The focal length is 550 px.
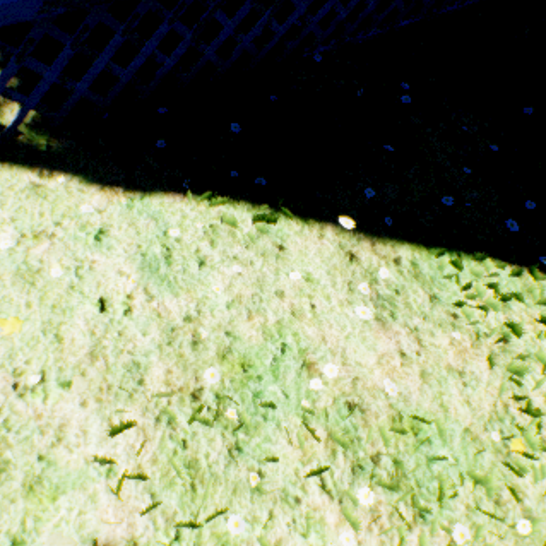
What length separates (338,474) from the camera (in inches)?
95.7

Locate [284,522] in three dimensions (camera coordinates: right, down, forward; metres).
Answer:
(0.05, 1.08, 2.27)

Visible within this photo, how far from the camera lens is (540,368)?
304cm

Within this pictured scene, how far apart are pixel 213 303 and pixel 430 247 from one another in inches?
58.4

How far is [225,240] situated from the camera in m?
3.00

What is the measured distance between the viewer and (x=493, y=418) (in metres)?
2.80

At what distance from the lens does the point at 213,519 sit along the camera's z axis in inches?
87.4

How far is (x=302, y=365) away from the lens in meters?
2.69

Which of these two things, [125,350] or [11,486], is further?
[125,350]

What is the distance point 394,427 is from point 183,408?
100 centimetres

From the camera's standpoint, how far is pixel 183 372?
2556 mm

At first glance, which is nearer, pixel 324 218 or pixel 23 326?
pixel 23 326

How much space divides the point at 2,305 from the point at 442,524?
7.45 ft

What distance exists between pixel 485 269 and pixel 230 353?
1.77 metres

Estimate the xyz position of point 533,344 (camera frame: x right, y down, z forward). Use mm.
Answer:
(1492, 424, 3138)

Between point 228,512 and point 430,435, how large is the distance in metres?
1.02

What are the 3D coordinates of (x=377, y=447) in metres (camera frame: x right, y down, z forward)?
(0.49, 0.83, 2.54)

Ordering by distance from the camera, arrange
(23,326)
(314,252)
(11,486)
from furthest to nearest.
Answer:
(314,252)
(23,326)
(11,486)

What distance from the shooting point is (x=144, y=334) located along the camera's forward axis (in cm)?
263

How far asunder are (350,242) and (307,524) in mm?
1650

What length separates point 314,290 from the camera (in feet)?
9.76

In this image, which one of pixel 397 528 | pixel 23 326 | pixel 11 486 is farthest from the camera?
pixel 23 326

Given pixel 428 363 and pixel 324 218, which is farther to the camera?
pixel 324 218
